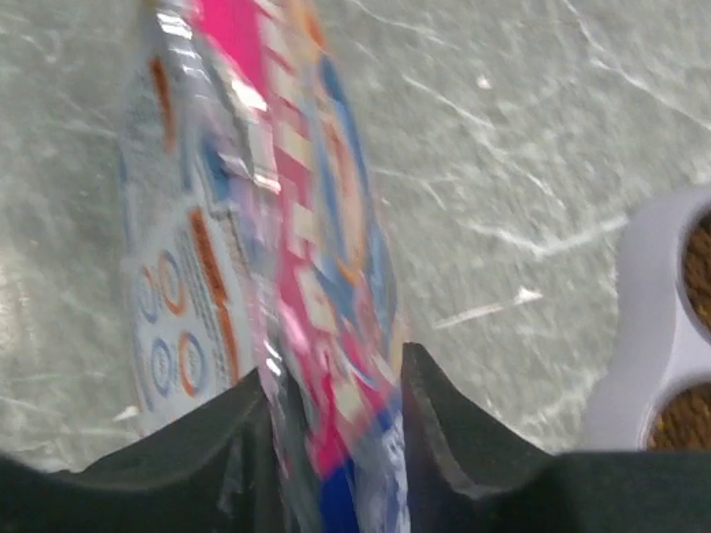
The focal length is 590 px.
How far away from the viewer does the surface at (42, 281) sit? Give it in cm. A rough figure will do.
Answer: roughly 38 cm
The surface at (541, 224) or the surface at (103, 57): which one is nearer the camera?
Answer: the surface at (103, 57)
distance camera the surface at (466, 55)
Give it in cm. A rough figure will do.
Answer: roughly 49 cm
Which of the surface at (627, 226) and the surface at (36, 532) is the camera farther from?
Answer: the surface at (627, 226)
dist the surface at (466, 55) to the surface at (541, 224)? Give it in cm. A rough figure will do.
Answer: roughly 15 cm
